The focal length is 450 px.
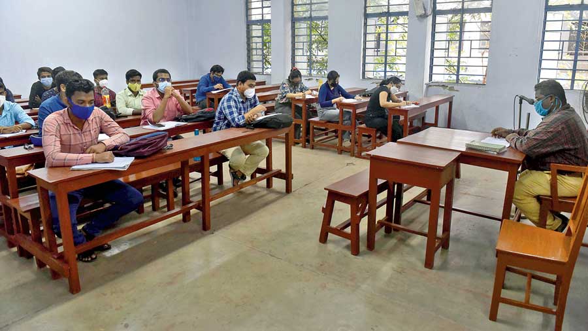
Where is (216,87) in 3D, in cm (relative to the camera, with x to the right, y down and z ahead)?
(-123, -124, 714)

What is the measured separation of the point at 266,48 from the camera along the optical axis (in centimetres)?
1005

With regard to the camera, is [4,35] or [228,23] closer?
[4,35]

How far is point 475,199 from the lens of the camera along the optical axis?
14.2ft

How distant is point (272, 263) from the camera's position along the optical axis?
303 cm

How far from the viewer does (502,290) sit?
2.69 m

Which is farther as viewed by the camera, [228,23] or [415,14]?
[228,23]

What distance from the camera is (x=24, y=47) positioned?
8.23 meters

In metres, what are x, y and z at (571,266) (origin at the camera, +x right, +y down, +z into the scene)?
(1.31, 0.48, 2.12)

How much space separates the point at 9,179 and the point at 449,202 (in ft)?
9.79

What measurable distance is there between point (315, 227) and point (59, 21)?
7.51 m

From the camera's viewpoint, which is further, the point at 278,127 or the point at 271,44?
the point at 271,44

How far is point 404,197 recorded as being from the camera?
14.3 ft

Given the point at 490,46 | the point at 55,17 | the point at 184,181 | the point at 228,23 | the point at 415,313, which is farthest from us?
the point at 228,23

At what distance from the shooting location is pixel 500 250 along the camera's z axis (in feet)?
7.27

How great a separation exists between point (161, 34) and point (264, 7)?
8.18 feet

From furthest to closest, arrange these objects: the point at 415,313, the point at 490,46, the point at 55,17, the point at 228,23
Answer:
the point at 228,23, the point at 55,17, the point at 490,46, the point at 415,313

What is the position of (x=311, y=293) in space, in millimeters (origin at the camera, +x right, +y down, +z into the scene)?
(106, 755, 2662)

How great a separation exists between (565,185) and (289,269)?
188 centimetres

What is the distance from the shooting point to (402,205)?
148 inches

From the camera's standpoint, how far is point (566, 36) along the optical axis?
6.65 meters

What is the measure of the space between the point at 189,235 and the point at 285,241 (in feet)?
2.48

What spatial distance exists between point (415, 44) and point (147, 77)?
5910 millimetres
